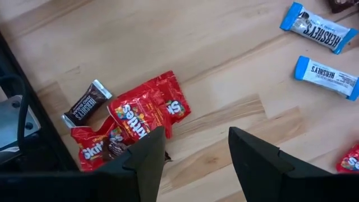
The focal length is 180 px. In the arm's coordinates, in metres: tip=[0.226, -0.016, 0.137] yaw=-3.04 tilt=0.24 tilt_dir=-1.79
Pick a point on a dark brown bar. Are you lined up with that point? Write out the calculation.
Dark brown bar: pixel (88, 102)
Spot straight below the gripper: (181, 104)
Gap right in the picture: about -0.123 m
Gap up in the picture: about 0.004 m
Picture right, in the arm's axes = (cos(yaw), sin(yaw)) = (cos(-3.04), sin(-3.04)) = (-0.995, -0.101)
Picture up, in the arm's axes = (-sin(yaw), cos(yaw)) = (0.101, -0.995)
Move = gap right * picture right + gap up * picture up = -0.123 * (-0.995, -0.101) + 0.004 * (0.101, -0.995) = (0.123, 0.008) m
New position = tip + move = (0.226, -0.016) + (0.123, 0.008) = (0.349, -0.008) m
Distance to move = sqrt(0.123^2 + 0.008^2) = 0.123 m
Lined up (within 0.02 m)? 0.123 >= 0.02, so no
